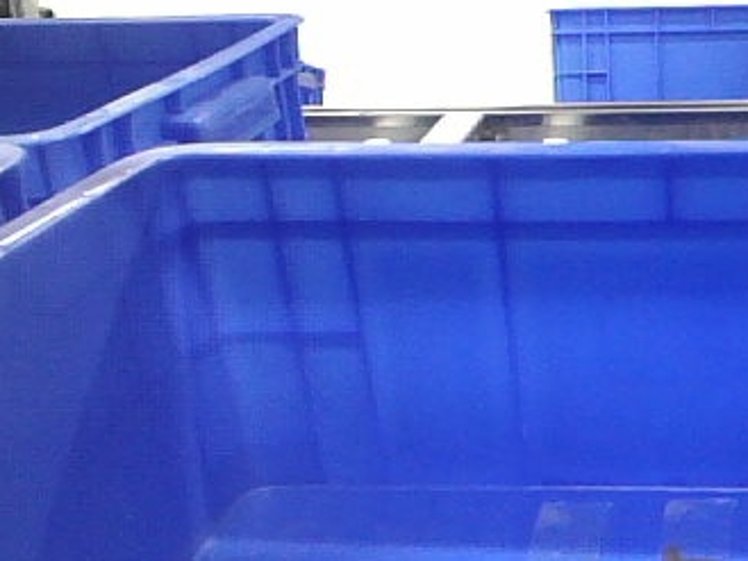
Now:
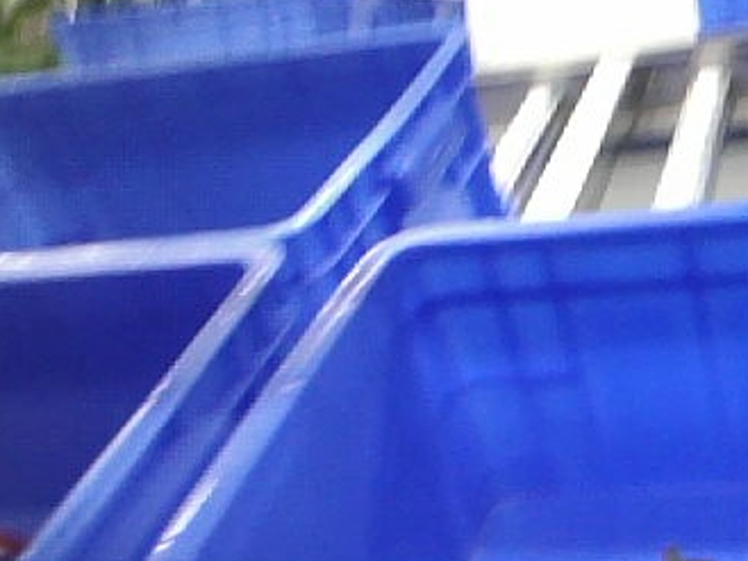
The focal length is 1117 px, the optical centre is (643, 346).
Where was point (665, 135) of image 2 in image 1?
hidden
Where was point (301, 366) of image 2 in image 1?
[11, 238]
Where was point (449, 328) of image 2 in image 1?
[213, 262]
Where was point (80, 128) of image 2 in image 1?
out of view
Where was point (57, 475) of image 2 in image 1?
out of view
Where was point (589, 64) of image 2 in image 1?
[437, 109]
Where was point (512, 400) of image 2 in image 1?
[282, 359]
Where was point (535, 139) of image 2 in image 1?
hidden
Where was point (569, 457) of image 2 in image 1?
[343, 434]
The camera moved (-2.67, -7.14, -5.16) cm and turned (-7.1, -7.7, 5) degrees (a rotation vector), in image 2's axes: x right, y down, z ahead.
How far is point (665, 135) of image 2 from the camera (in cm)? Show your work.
Match in image 1: hidden, so can't triangulate
Estimated depth ≈ 112.8 cm
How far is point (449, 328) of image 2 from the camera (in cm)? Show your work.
Match in image 1: (213, 262)
Lens distortion: small
With the camera's turn undone = (213, 262) rotated by (7.1, 7.7, -5) degrees = (361, 158)
Parallax in y = 158 - 328 = -170 px
Pixels from centre = 158 - 346 = -188 px
Depth = (focal length * move down - pixels from centre * move ahead) / parallax = (1117 * (-7.14) - (-188) * (-5.16)) / (-170) = (-7975.38 - 970.08) / (-170) = -8945.46 / (-170) = 52.6 cm
